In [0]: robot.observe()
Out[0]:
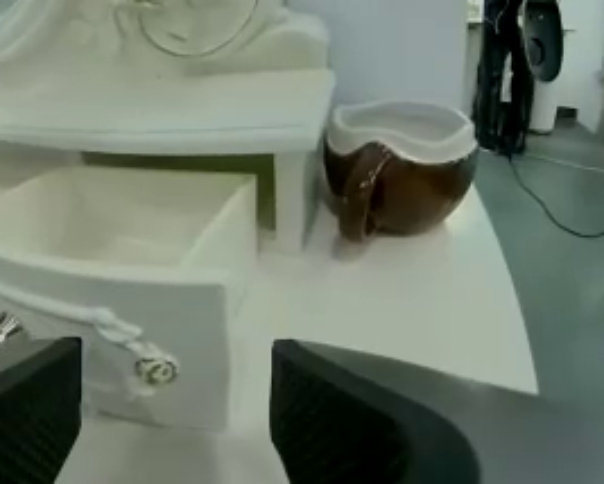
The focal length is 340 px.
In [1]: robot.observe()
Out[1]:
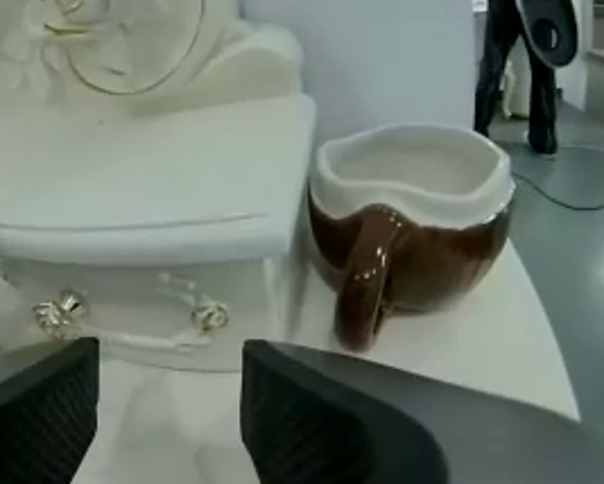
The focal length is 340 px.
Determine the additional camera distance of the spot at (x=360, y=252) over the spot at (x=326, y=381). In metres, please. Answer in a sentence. That's about 0.054 m.
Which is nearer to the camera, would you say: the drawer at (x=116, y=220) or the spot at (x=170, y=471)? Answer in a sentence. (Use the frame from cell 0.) The spot at (x=170, y=471) is closer to the camera.
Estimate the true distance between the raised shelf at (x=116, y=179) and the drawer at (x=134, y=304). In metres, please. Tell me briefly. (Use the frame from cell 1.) Close to 0.052 m.
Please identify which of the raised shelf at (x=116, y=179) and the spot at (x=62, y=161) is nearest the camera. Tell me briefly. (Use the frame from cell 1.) The raised shelf at (x=116, y=179), it seems.
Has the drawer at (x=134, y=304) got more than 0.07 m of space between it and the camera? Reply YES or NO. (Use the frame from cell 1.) YES
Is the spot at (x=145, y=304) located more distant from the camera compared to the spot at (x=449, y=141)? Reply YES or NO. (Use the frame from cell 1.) NO
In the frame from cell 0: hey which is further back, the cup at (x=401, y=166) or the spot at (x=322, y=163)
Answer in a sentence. The spot at (x=322, y=163) sits farther back.
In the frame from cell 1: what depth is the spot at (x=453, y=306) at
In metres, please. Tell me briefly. Maybe 0.185 m.
